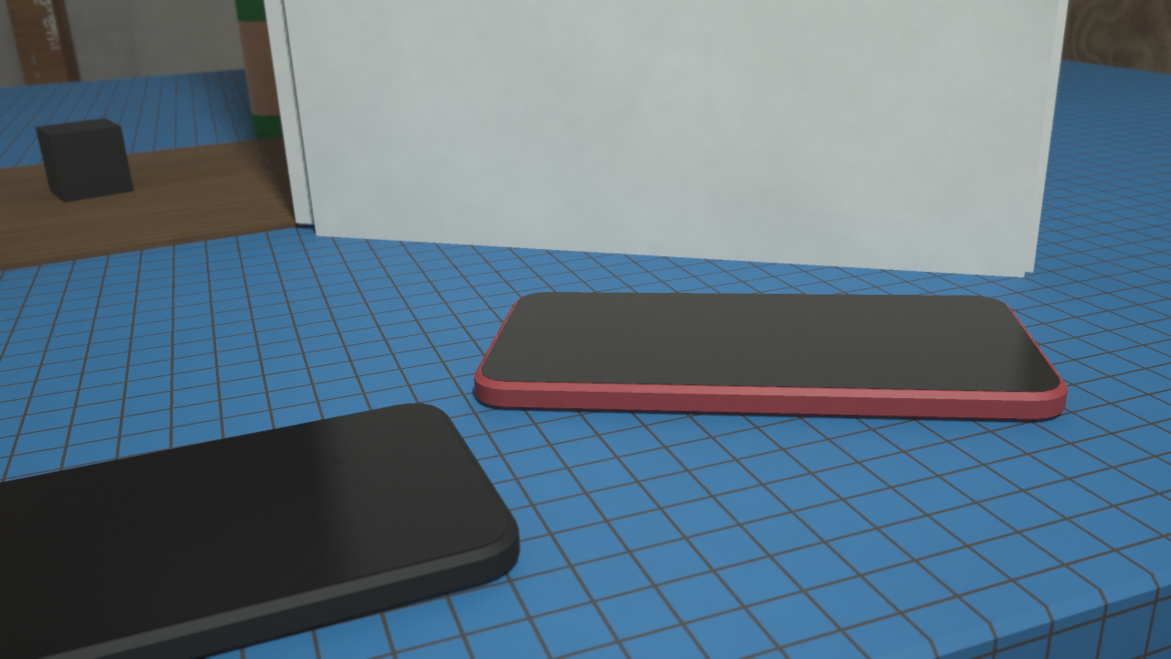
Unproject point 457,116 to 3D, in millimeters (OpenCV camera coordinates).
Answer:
(-50, -84, 406)

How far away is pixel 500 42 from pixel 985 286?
0.198 m

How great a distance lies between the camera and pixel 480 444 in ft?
0.853

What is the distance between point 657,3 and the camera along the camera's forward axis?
36.7 cm

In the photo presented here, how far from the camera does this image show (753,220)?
38.5cm

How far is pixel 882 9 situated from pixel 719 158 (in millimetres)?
76

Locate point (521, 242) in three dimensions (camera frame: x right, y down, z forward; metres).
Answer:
(-0.026, -0.036, 0.417)

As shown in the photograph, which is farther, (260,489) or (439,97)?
(439,97)

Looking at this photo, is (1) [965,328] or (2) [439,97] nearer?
(1) [965,328]

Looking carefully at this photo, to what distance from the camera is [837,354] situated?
0.932 ft

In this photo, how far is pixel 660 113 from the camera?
38.1cm

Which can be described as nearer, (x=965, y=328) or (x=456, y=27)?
(x=965, y=328)

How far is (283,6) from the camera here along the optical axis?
0.420m

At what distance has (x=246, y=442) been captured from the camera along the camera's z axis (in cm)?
24.8

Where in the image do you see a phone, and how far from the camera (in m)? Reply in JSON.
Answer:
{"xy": [770, 356], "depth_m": 0.285}

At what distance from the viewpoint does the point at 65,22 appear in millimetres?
2106

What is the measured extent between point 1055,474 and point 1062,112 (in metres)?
0.490

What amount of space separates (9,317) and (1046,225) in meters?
0.398
